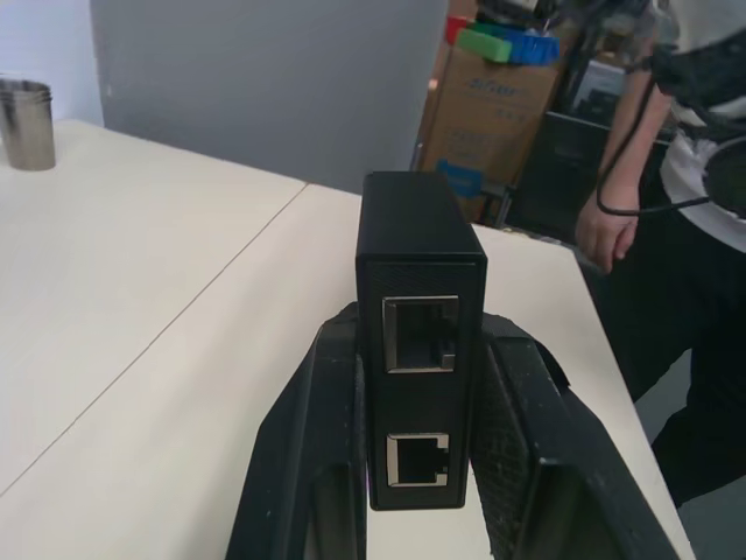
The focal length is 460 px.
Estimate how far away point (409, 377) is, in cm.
7.7
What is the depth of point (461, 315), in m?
0.073
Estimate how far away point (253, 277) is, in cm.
46.0
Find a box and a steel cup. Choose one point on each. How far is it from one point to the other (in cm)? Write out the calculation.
Box: pixel (417, 251), depth: about 7.1 cm
Steel cup: pixel (27, 123), depth: about 55.3 cm
Gap in the image plane: about 48.5 cm
Depth gap = 55.3 - 7.1 = 48.2 cm
Total distance = sqrt(gap in the image plane^2 + depth gap^2) = sqrt(48.5^2 + 48.2^2) = 68.4 cm
